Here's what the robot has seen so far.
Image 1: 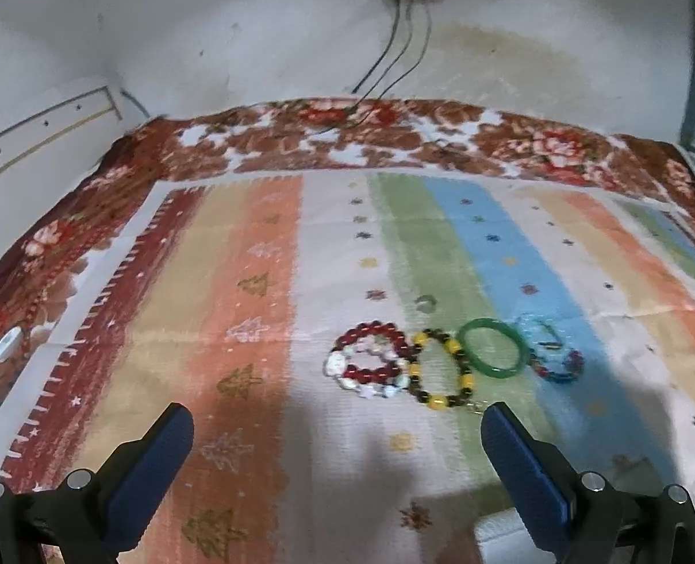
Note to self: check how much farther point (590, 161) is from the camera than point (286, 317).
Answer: 45.6 centimeters
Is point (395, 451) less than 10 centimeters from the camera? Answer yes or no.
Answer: No
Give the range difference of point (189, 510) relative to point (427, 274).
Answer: -23.1 centimeters
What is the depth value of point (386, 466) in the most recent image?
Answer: 22.6 centimeters
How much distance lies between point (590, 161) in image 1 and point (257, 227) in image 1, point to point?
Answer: 93.3 centimeters
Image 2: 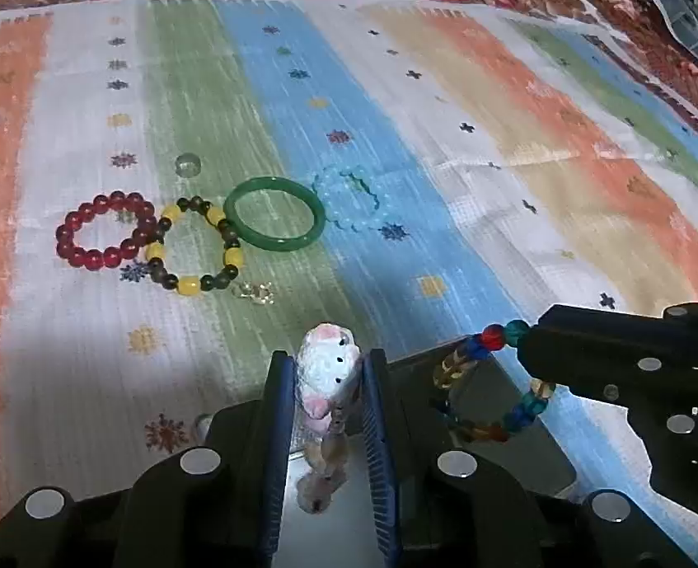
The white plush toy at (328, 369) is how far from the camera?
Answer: 12.2 centimeters
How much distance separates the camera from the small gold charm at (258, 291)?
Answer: 32.1 centimeters
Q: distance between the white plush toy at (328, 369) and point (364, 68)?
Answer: 50.2 centimeters
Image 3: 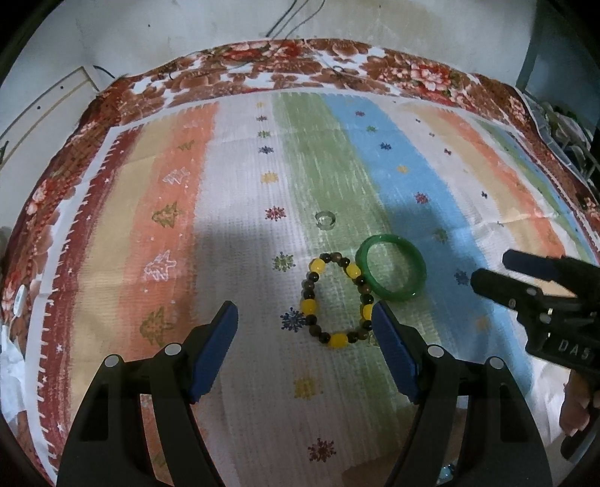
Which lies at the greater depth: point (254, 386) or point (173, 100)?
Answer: Point (173, 100)
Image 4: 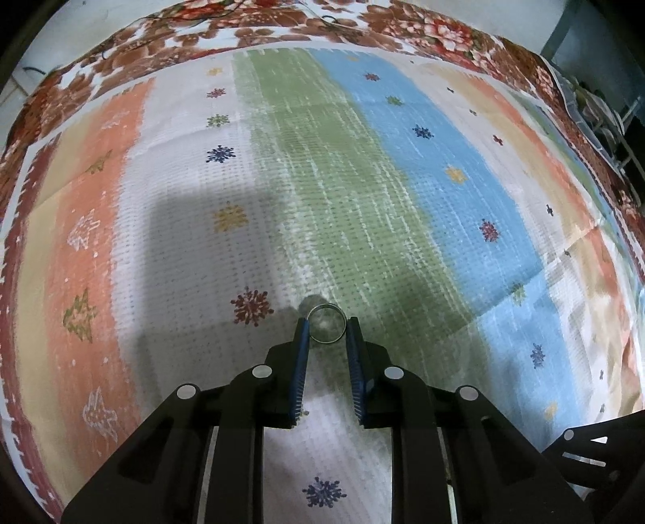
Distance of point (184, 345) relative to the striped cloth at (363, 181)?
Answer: 16.1 centimeters
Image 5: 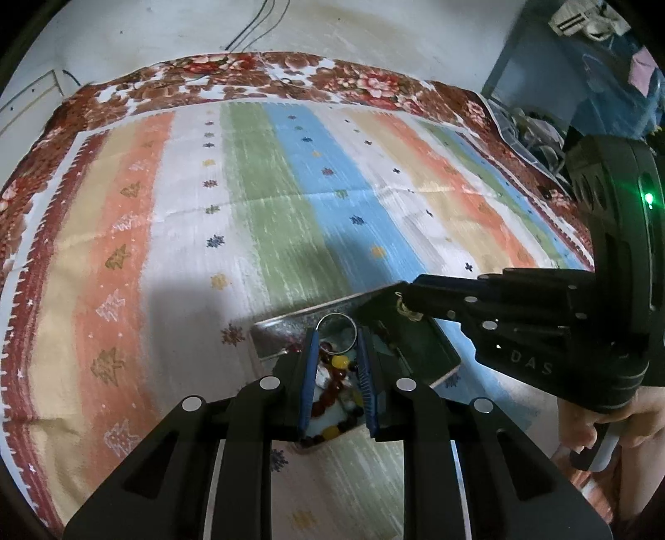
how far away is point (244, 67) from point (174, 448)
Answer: 103.4 centimeters
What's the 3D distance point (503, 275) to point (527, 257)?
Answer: 40.1 centimeters
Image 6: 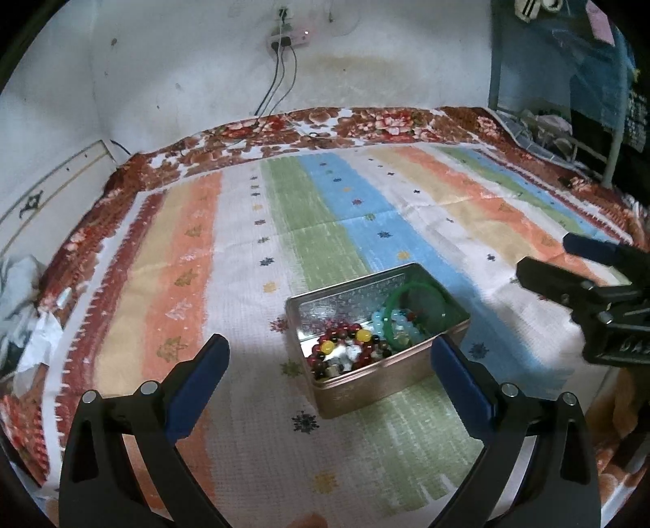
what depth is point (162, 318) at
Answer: 27.5 centimeters
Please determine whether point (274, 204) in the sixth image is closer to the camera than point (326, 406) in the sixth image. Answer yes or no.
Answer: No
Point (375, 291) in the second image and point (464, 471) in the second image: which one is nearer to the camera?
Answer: Point (464, 471) in the second image
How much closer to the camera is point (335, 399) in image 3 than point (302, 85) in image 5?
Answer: 52.6 centimeters
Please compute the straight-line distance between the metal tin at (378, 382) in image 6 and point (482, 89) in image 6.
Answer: 167.8 centimeters
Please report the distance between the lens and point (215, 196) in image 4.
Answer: 15.2 centimeters
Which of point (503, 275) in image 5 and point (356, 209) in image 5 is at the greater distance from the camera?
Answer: Point (356, 209) in image 5
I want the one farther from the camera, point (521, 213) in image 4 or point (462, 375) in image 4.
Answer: Point (521, 213) in image 4
